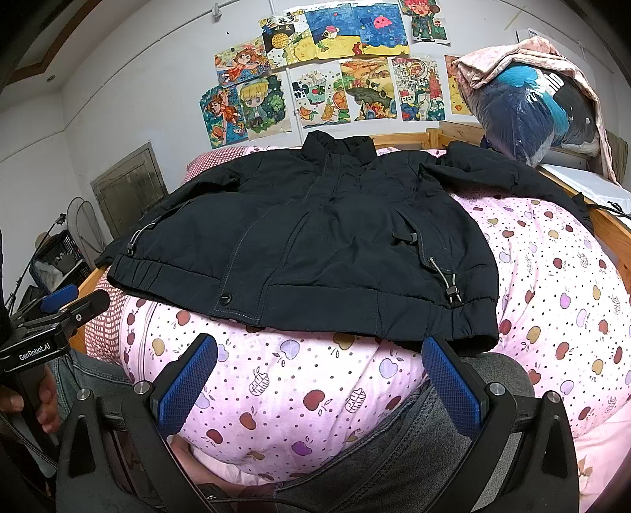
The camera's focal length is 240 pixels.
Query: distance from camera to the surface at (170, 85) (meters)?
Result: Measured from the camera, the surface at (170, 85) is 0.979 m away.
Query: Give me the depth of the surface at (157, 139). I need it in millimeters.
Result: The depth of the surface at (157, 139) is 1206 mm.
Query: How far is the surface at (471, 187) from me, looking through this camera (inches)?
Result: The surface at (471, 187) is at a depth of 14.2 in.
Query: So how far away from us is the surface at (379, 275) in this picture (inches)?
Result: Measured from the camera, the surface at (379, 275) is 8.5 in away.
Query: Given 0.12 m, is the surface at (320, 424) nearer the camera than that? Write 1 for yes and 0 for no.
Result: 0
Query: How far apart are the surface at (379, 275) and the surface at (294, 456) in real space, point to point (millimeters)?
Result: The Euclidean distance from the surface at (379, 275) to the surface at (294, 456) measures 202 mm.
